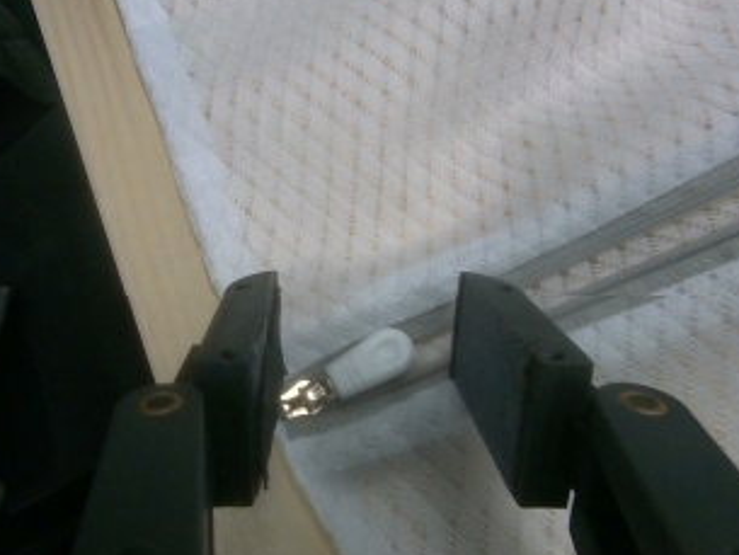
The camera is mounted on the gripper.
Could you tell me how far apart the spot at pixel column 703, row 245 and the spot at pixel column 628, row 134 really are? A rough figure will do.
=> approx. 3 cm
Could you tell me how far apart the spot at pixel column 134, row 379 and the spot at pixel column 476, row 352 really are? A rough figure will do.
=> approx. 12 cm
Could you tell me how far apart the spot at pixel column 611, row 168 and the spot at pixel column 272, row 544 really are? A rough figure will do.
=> approx. 10 cm
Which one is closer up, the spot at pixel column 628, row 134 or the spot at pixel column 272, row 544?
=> the spot at pixel column 272, row 544
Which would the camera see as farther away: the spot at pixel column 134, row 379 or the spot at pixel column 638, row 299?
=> the spot at pixel column 134, row 379
